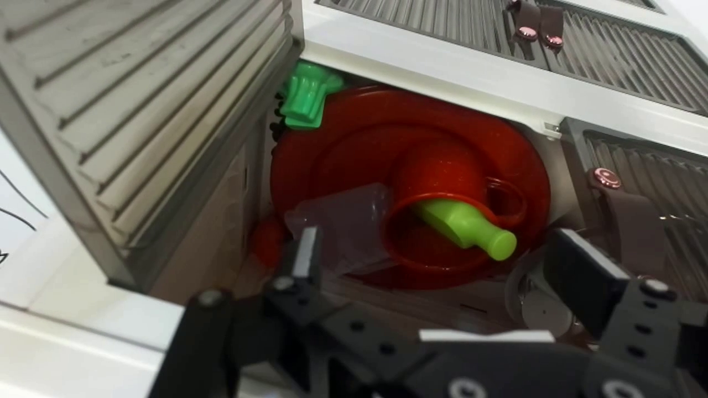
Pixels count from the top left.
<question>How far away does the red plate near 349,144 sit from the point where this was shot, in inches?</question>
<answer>Approximately 14.0 inches.</answer>
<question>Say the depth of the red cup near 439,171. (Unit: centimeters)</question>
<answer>Approximately 31.9 centimeters.</answer>
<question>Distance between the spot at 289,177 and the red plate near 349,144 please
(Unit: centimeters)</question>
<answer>Approximately 6.8 centimeters.</answer>
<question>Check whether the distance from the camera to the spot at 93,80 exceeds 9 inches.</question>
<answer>No.</answer>
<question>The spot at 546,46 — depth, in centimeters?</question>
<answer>Approximately 37.0 centimeters.</answer>
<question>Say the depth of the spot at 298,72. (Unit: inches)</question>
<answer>Approximately 12.3 inches.</answer>
